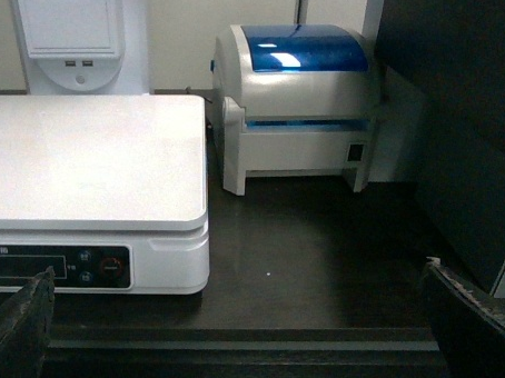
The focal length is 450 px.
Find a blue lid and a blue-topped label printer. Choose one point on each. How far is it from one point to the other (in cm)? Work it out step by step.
Blue lid: pixel (265, 39), depth ~ 50.4 cm
Blue-topped label printer: pixel (297, 89), depth ~ 47.8 cm
Offset across the image ~ 6.8 cm
Depth offset = 50.4 - 47.8 = 2.6 cm
Total distance = sqrt(offset across the image**2 + depth offset**2) = sqrt(6.8**2 + 2.6**2) = 7.3 cm
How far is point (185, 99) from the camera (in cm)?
58.3
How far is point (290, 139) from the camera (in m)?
0.501
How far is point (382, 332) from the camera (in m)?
0.368
